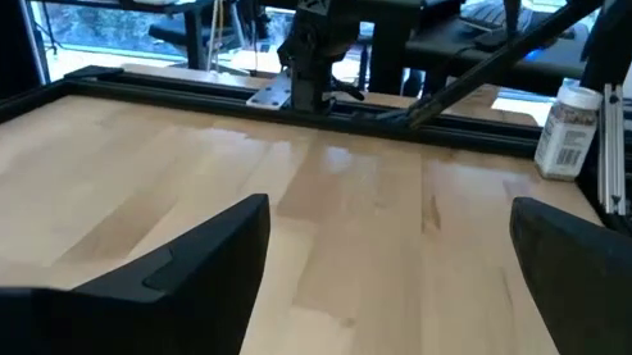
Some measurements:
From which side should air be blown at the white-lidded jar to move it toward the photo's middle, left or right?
Right

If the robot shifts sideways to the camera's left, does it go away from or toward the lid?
Away from

